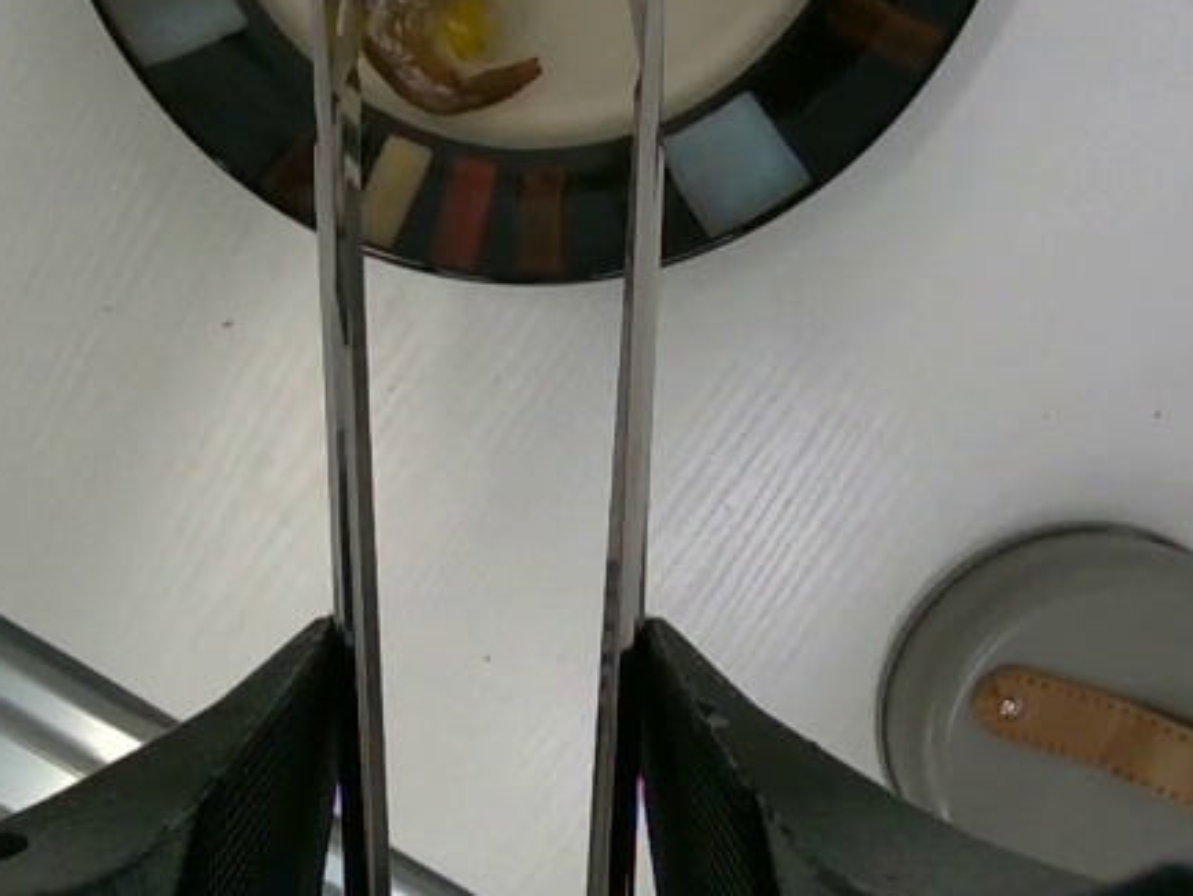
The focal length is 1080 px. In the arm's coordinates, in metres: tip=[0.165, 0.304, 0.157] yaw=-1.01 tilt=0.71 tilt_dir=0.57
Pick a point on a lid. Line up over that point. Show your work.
Lid: at (1092, 698)
Going straight down, the gripper lands at: (495, 474)
Gap right in the image ≈ 0.154 m
Gap up in the image ≈ -0.053 m
Image right, in the arm's axes = (cos(yaw), sin(yaw)) = (cos(-1.01), sin(-1.01)) = (0.532, -0.847)
Image up, in the arm's axes = (-sin(yaw), cos(yaw)) = (0.847, 0.532)
Move = gap right × image right + gap up × image up = 0.154 × (0.532, -0.847) + (-0.053) × (0.847, 0.532) = (0.037, -0.159) m
Goal = tip + move = (0.165, 0.304) + (0.037, -0.159) = (0.202, 0.145) m
Length of the move = √(0.037² + (-0.159)²) = 0.163 m
Lined up to begin with (within 0.02 m)? 0.163 ≥ 0.02, so no
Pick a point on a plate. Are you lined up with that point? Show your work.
Plate: at (458, 202)
Going straight down, the gripper lands at: (495, 474)
Gap right in the image ≈ -0.009 m
Gap up in the image ≈ 0.070 m
Image right, in the arm's axes = (cos(yaw), sin(yaw)) = (cos(-1.01), sin(-1.01)) = (0.532, -0.847)
Image up, in the arm's axes = (-sin(yaw), cos(yaw)) = (0.847, 0.532)
Move = gap right × image right + gap up × image up = -0.009 × (0.532, -0.847) + 0.070 × (0.847, 0.532) = (0.055, 0.045) m
Goal = tip + move = (0.165, 0.304) + (0.055, 0.045) = (0.220, 0.349) m
Length of the move = √(0.055² + 0.045²) = 0.071 m
Lined up (within 0.02 m)? 0.071 ≥ 0.02, so no
